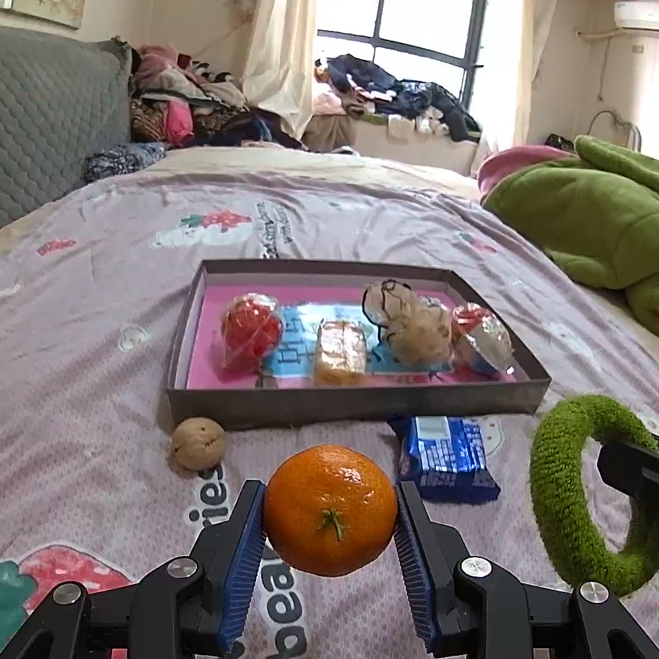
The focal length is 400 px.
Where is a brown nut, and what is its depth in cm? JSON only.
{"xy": [198, 440], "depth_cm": 22.8}
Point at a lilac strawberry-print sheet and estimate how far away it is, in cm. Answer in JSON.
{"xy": [1, 469], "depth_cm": 19.2}
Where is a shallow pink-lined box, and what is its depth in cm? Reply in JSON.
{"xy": [313, 291], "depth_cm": 43.3}
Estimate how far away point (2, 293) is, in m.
0.36
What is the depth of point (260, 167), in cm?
109.2
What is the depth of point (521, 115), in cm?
211.5
